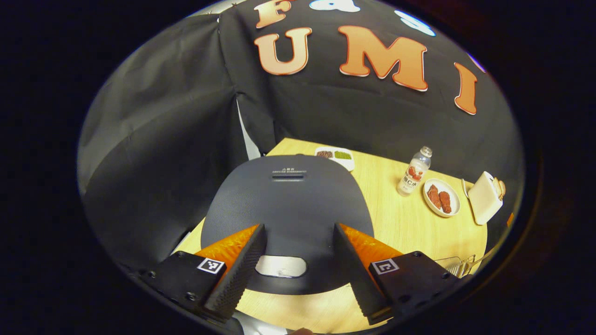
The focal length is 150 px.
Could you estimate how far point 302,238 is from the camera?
0.145 meters

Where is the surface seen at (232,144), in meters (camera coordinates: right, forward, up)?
(-0.479, 0.997, 0.213)

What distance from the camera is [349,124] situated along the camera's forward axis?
637mm

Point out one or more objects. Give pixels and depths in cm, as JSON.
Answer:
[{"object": "bottle", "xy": [413, 173], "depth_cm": 35.9}, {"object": "closed rice cooker", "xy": [288, 204], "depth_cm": 17.9}, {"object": "silver button", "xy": [281, 266], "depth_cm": 12.1}]

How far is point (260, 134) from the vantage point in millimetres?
1034

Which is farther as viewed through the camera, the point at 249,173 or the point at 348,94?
the point at 348,94

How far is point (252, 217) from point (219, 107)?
86.0 centimetres

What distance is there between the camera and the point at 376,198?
0.430m

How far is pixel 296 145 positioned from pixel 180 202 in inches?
30.15

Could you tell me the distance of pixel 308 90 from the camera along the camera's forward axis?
2.016 ft

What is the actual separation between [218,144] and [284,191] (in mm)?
852

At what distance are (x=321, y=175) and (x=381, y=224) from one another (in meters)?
0.293

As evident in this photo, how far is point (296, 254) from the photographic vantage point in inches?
5.17

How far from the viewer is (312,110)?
683 mm

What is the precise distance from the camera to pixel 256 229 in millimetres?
130

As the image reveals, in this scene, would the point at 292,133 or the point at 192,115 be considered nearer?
the point at 192,115

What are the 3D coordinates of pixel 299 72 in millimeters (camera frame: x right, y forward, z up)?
(7, 560, 529)

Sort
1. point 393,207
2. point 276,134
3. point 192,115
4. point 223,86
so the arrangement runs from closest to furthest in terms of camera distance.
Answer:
point 393,207, point 192,115, point 223,86, point 276,134
